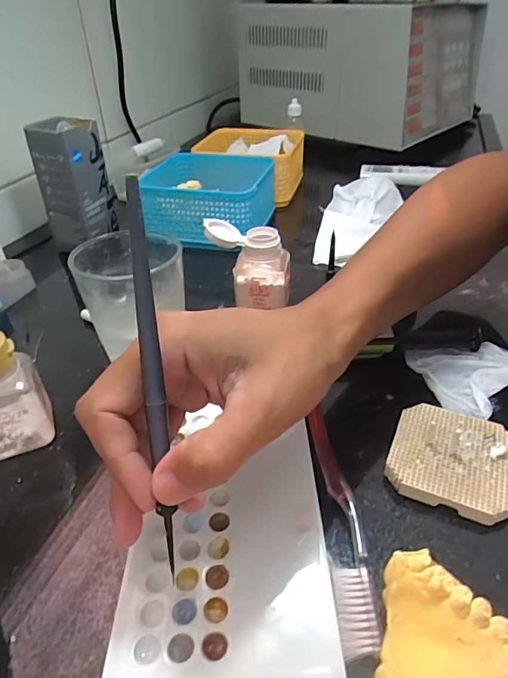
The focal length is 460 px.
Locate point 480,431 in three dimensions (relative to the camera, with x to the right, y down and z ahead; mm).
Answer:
(134, 55, 265)

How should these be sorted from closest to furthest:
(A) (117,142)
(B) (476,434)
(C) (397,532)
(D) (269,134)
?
1. (C) (397,532)
2. (B) (476,434)
3. (D) (269,134)
4. (A) (117,142)

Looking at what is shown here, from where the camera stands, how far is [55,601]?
206mm

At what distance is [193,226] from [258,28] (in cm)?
56.7

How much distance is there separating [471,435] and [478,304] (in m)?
0.174

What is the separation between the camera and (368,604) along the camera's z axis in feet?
0.635

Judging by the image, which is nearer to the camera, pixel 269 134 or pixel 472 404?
pixel 472 404

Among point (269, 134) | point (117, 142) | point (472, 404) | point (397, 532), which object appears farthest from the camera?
point (117, 142)

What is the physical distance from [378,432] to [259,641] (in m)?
0.140

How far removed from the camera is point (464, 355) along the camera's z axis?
0.334 metres

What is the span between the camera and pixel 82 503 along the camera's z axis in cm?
24.7

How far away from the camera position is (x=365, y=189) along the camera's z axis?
53.0 centimetres

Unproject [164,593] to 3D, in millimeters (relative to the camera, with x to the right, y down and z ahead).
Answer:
(-39, 111, 198)

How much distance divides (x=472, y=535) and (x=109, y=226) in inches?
18.84

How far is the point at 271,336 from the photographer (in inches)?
7.80

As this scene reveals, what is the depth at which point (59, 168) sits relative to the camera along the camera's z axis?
0.476 m

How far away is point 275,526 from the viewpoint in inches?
8.82

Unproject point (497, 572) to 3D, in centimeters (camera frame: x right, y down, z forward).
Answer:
(11.5, 11.0, 21.0)

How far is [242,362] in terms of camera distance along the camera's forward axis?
0.611 ft

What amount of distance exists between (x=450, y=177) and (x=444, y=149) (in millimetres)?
827

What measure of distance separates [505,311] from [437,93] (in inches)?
24.07

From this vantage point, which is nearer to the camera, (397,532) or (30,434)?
(397,532)

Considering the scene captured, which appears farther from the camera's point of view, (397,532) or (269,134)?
(269,134)
